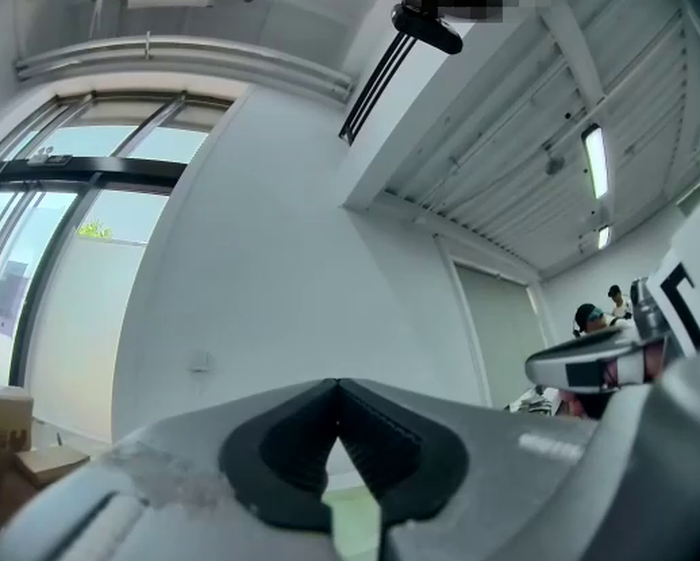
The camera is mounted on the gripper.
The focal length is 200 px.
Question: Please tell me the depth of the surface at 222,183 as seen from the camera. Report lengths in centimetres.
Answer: Depth: 110.7 cm.

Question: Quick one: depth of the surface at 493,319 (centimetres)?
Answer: Close to 238.3 cm.

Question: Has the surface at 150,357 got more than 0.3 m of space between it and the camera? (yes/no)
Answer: yes

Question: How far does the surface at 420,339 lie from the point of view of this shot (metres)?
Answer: I'd say 1.338 m.

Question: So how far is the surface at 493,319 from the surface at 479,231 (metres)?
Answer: About 1.156 m.

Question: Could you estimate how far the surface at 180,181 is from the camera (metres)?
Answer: Around 0.949 m.

